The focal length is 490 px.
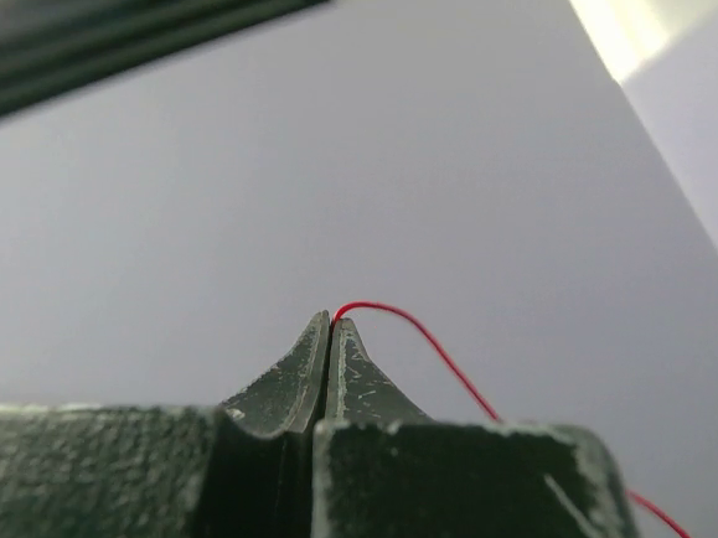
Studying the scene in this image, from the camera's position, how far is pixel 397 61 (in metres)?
0.82

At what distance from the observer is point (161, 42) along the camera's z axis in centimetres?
179.1

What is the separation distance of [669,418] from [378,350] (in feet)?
1.70

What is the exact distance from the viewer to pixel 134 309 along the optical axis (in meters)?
0.68

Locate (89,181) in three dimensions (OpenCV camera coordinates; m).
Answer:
(-0.390, -0.127, 0.696)

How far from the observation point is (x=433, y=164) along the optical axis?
0.81m

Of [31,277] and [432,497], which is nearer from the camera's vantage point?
[432,497]

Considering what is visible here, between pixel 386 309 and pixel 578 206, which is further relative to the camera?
pixel 578 206

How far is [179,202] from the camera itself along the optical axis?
71.5cm

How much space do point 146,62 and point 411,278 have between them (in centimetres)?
161.1

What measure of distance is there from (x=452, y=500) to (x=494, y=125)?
881 millimetres

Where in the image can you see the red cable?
[443, 352]

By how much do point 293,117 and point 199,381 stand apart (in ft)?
1.40

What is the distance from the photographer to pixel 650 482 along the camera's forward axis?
79.4 cm

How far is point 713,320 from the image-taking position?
86.4cm

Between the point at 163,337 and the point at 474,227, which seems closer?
the point at 163,337

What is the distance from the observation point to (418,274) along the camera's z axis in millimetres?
775

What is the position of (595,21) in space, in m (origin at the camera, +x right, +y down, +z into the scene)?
(0.454, -0.474, 0.924)
